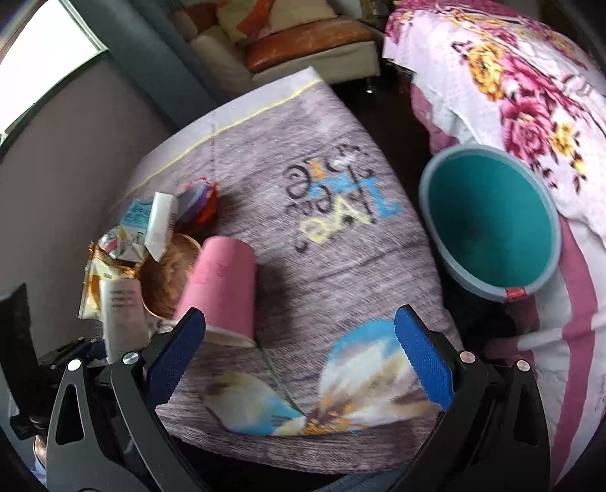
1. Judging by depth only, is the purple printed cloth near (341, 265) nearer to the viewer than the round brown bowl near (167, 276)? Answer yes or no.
Yes
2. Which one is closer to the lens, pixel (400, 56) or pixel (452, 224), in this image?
Between pixel (400, 56) and pixel (452, 224), the one closer to the camera is pixel (452, 224).
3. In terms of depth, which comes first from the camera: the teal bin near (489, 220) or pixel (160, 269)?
Comparing the teal bin near (489, 220) with pixel (160, 269), the nearer to the camera is pixel (160, 269).
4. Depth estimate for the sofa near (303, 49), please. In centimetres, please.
The distance from the camera to the sofa near (303, 49) is 79 cm.
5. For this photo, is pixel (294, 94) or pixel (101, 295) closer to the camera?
Of pixel (294, 94) and pixel (101, 295), the one in front from the camera's view is pixel (101, 295).
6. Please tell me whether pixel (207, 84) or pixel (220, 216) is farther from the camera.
For pixel (207, 84) versus pixel (220, 216), the deeper object is pixel (207, 84).
